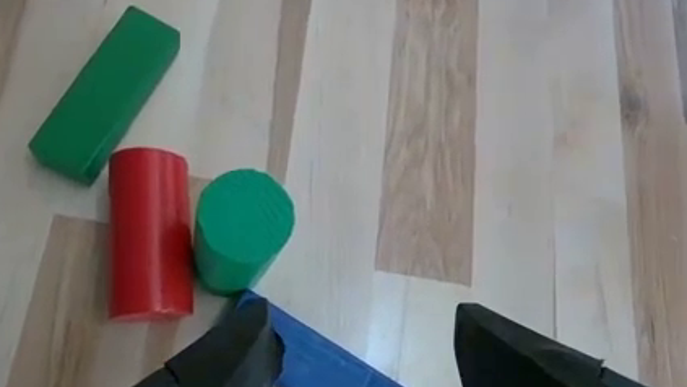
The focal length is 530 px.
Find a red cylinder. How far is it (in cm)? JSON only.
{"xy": [153, 283], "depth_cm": 17.9}
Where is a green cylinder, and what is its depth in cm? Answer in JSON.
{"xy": [242, 213], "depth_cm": 15.9}
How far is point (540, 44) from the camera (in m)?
0.286
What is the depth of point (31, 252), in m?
0.196
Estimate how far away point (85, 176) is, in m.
0.199
